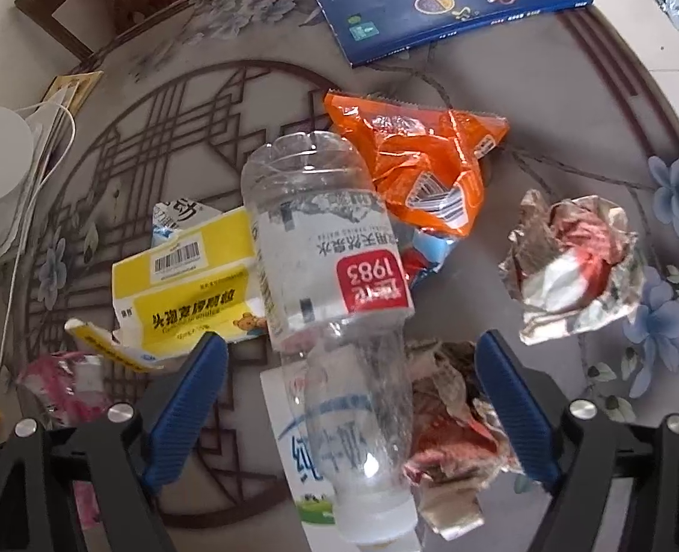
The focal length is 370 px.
The extra depth of the spot at pixel (394, 65) over the spot at pixel (666, 148) is 8 centimeters.
The extra depth of the spot at pixel (213, 262) over the spot at pixel (567, 215) is 6 centimeters.
Judging by eye, the spot at pixel (110, 392) is 25 centimeters from the camera.
The distance between the lens and the spot at pixel (536, 50) is 22 centimeters.
